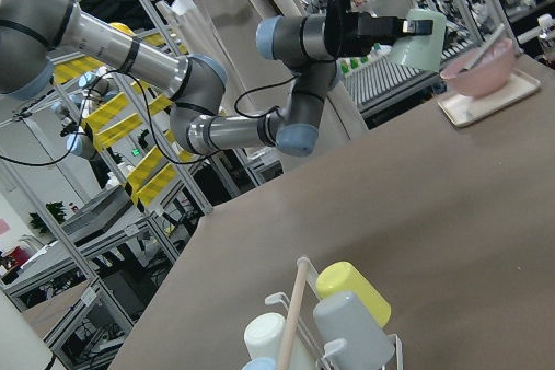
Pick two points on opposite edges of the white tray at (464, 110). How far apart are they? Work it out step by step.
Physical span ≈ 24.9 cm
Opposite edges: (445, 112), (538, 81)
Span in the image = sqrt((538 - 445)^2 + (112 - 81)^2) = 98 px
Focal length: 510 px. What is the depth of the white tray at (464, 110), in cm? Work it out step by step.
Depth = focal length * physical span / span in the image = 510 * 24.9 / 98 = 129.6 cm
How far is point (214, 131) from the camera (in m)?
1.11
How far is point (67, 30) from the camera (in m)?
1.03
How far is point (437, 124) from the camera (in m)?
1.42
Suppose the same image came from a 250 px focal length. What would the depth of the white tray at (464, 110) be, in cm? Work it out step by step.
Depth = focal length * physical span / span in the image = 250 * 24.9 / 98 = 63.5 cm
